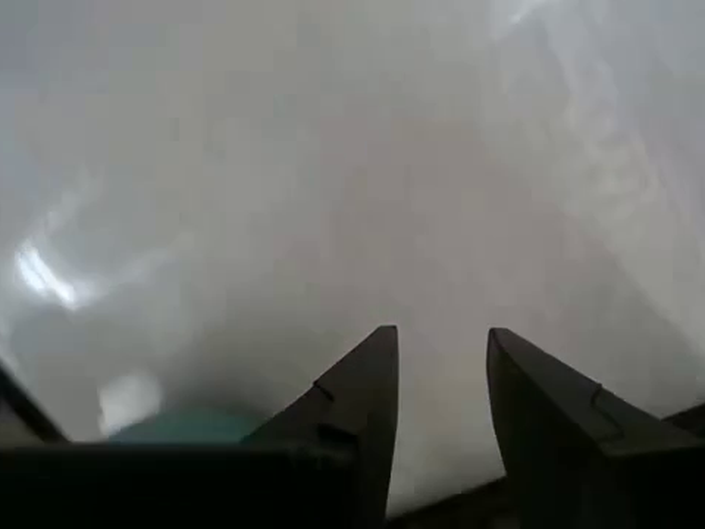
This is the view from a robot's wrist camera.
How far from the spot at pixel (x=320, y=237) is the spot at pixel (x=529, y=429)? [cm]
19.8 cm.
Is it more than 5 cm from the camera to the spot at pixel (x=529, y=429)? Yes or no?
Yes.
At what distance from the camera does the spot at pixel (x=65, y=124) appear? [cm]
27.7 cm.
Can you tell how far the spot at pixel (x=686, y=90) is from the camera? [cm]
20.6 cm.
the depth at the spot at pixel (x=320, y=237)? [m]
0.263 m.
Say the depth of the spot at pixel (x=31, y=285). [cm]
31.0 cm.
